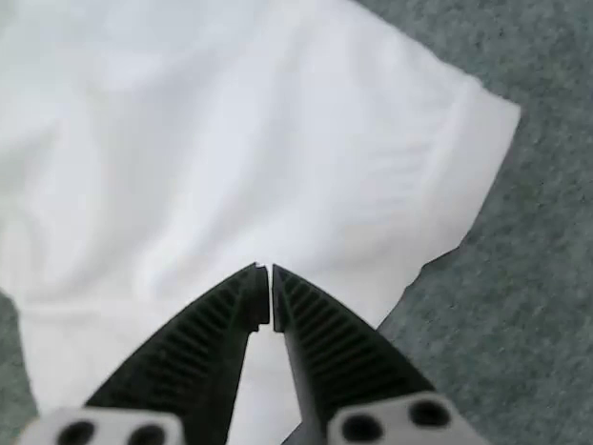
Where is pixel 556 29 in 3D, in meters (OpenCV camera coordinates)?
(0.118, -0.088, 0.197)

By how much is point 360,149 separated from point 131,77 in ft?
0.32

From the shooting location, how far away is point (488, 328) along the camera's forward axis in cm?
21.6

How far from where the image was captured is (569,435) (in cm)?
23.6

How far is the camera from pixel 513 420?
0.748 feet

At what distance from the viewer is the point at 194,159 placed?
0.18 m

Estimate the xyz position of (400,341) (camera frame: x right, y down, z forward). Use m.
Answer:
(0.050, 0.057, 0.210)

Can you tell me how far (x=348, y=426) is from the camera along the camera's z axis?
0.245ft

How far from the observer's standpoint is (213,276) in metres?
0.19

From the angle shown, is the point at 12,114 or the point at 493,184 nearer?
the point at 12,114

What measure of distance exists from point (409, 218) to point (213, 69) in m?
0.11

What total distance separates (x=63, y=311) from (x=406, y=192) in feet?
0.51

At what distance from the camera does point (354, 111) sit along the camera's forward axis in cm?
18.7

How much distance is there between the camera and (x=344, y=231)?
0.19 meters

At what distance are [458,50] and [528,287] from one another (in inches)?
4.68

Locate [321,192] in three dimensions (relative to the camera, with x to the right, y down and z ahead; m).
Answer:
(0.011, -0.013, 0.190)

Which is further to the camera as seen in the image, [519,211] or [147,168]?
[519,211]

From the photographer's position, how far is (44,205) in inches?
6.73

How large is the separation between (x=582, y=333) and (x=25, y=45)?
0.29 metres

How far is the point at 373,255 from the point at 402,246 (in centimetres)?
1.5
